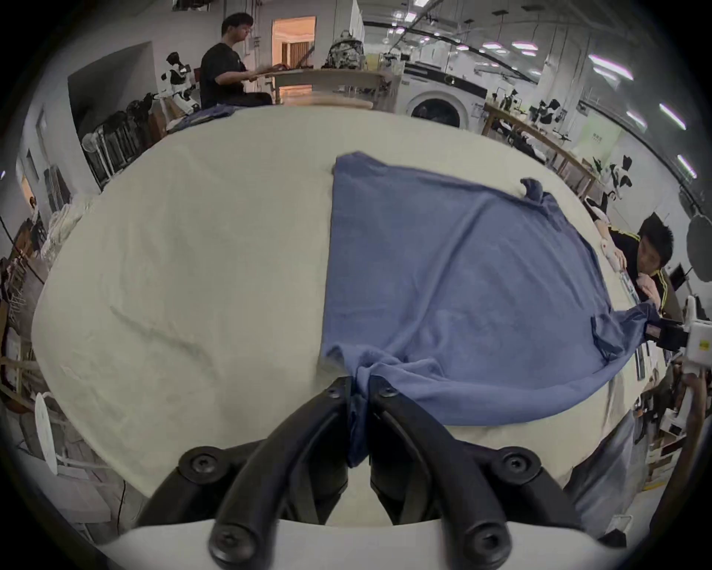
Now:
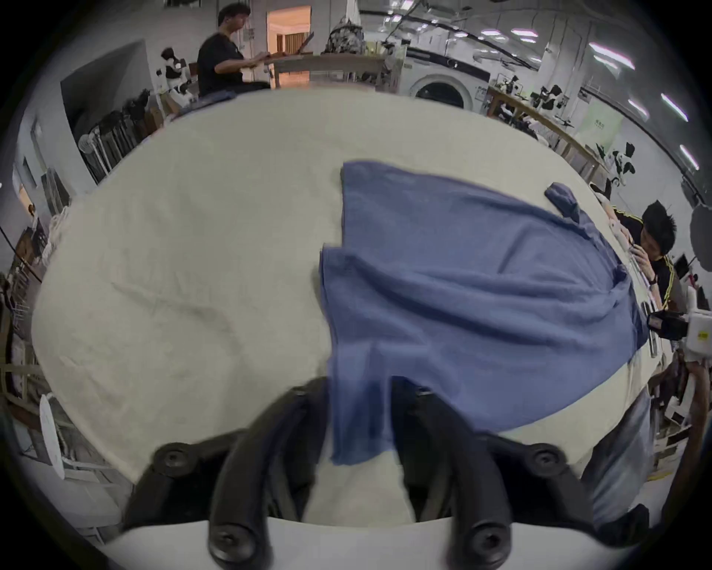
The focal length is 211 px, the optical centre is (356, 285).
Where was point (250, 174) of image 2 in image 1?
[236, 206]
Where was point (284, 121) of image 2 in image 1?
[275, 144]
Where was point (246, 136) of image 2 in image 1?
[237, 161]
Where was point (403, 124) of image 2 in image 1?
[391, 148]
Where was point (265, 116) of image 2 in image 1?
[257, 137]
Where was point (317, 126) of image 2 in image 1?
[305, 151]
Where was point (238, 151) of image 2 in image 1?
[227, 178]
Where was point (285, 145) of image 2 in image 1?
[271, 173]
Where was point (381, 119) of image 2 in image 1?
[370, 142]
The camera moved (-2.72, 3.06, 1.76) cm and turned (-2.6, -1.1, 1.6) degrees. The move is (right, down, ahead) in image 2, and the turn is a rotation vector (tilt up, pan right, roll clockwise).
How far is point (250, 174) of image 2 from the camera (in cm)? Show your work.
In image 1: (236, 206)
Lens distortion: too large to triangulate
Estimated depth: about 24.6 cm
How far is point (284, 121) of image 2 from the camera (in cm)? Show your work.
In image 1: (275, 144)
Lens distortion: too large to triangulate
Estimated depth: about 35.4 cm
